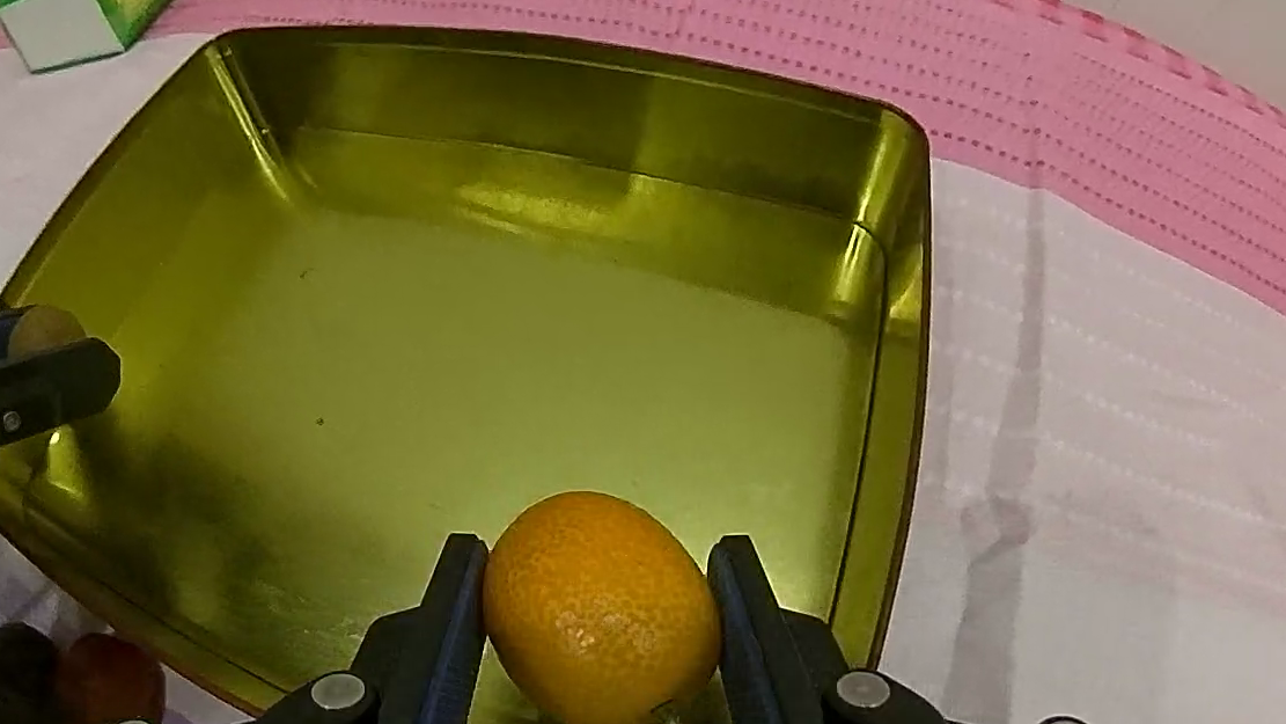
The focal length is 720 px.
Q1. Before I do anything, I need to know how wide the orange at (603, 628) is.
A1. The orange at (603, 628): about 3.3 cm.

